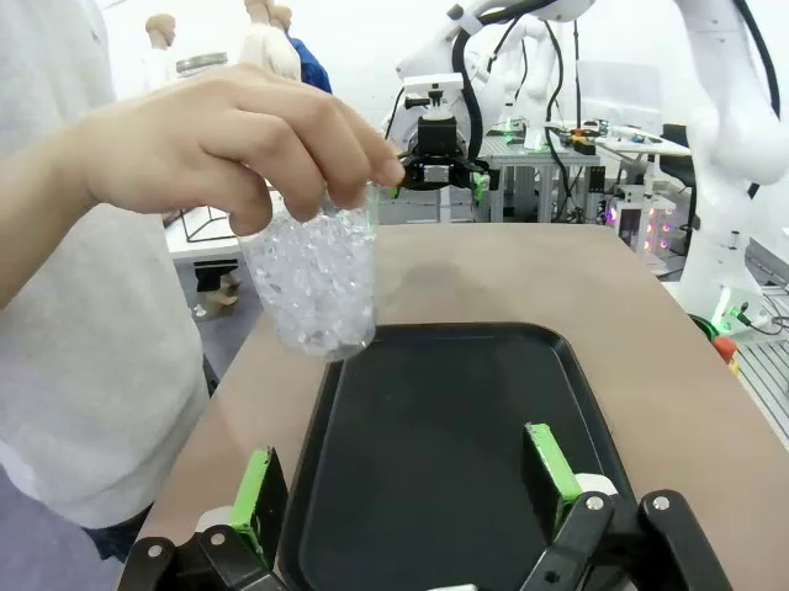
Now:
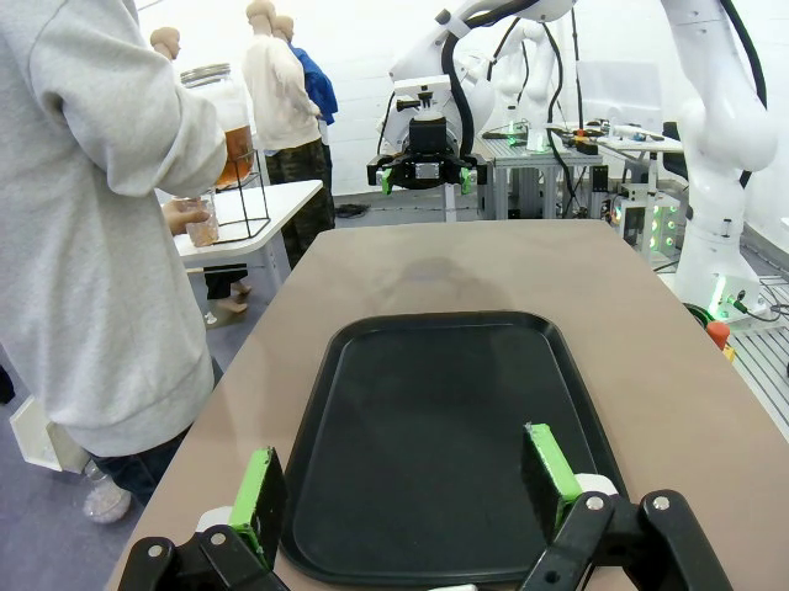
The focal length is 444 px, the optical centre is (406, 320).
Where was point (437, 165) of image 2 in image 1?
[446, 168]
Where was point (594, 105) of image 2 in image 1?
[593, 104]
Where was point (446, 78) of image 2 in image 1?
[459, 76]
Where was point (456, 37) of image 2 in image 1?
[468, 34]
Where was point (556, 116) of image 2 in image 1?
[554, 115]
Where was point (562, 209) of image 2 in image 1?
[557, 208]
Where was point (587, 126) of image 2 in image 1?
[585, 125]
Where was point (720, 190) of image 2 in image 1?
[729, 201]
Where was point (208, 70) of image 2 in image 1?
[206, 59]
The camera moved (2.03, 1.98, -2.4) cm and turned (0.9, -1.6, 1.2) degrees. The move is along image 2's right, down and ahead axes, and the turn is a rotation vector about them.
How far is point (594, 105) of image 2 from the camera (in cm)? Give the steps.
Match in image 1: (593, 104)
Lens distortion: too large to triangulate
Depth by eye ≈ 219.3 cm
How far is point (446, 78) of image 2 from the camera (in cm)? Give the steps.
Match in image 1: (459, 76)
Lens distortion: too large to triangulate
Depth by eye ≈ 56.7 cm
